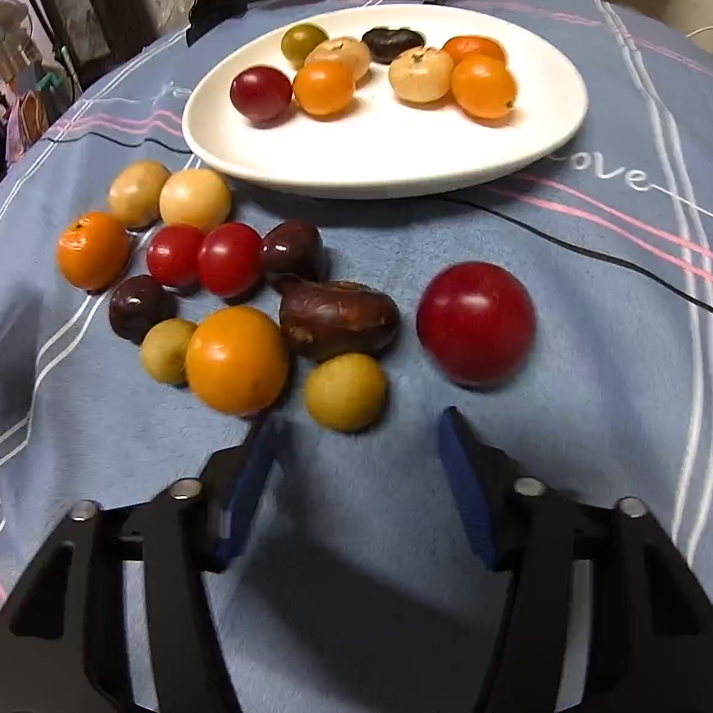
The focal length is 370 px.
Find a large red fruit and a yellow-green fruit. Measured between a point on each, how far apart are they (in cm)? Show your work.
Large red fruit: at (476, 324), depth ≈ 10.3 cm
Yellow-green fruit: at (344, 391), depth ≈ 11.3 cm
Gap in the image plane ≈ 4.4 cm
Depth gap = 11.3 − 10.3 = 1.0 cm
Straight-line distance = √(gap in the image plane² + depth gap²) = √(4.4² + 1.0²) = 4.5 cm
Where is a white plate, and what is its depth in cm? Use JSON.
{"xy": [558, 127], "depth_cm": 15.0}
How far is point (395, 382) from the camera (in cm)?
13.0
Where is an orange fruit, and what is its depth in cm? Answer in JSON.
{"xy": [237, 360], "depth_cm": 11.2}
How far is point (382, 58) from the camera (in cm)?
22.4
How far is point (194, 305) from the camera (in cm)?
16.1
